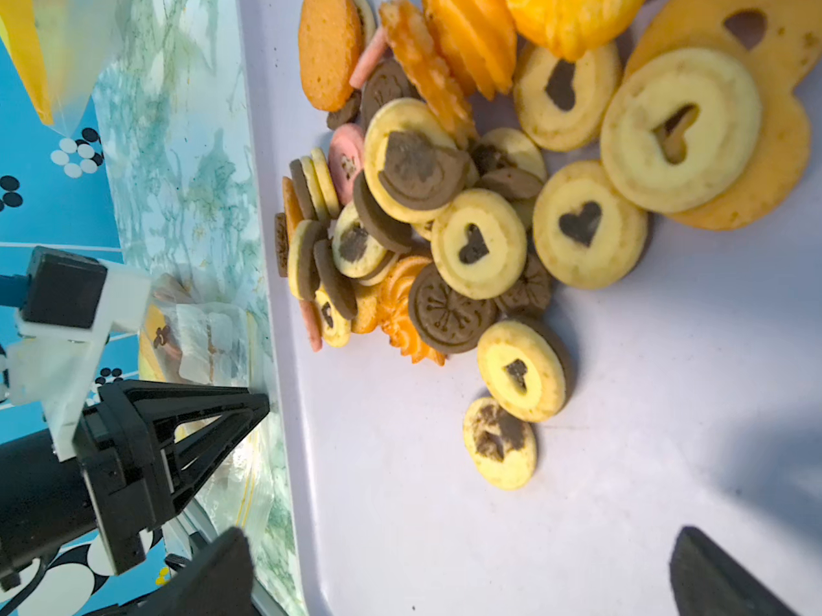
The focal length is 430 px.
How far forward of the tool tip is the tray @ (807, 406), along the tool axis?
1.3 cm
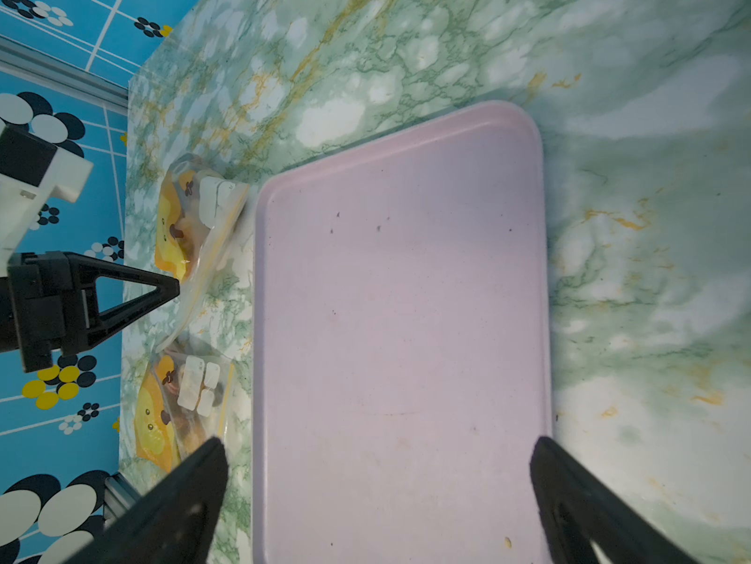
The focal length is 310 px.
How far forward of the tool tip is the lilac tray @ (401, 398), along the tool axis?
10.3 cm
